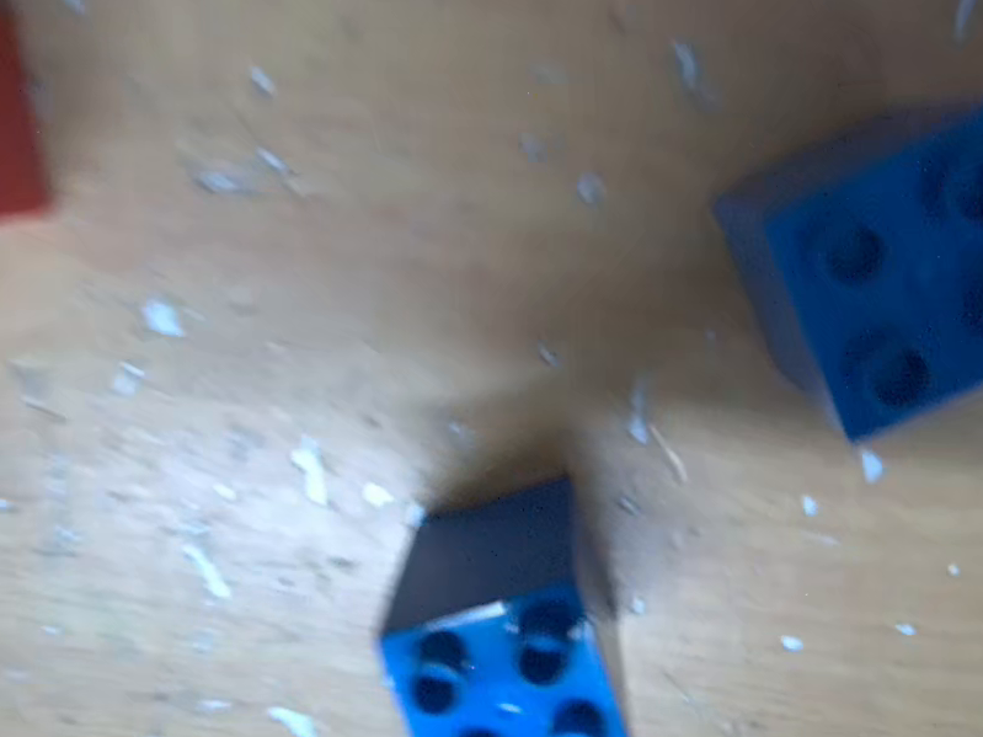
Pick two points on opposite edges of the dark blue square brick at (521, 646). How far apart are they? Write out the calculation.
Physical span ≈ 3.3 cm
Edges: (391, 684), (609, 621)
Span in pixels = √((609 - 391)² + (684 - 621)²) = 227 px
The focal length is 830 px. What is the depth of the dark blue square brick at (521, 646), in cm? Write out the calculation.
Depth = focal length × physical span / span in pixels = 830 × 3.3 / 227 = 12.1 cm
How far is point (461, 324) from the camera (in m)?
0.148
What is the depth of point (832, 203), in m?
0.104
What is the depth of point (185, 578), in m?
0.163
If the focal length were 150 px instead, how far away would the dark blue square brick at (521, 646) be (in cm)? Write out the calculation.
Depth = focal length × physical span / span in pixels = 150 × 3.3 / 227 = 2.2 cm
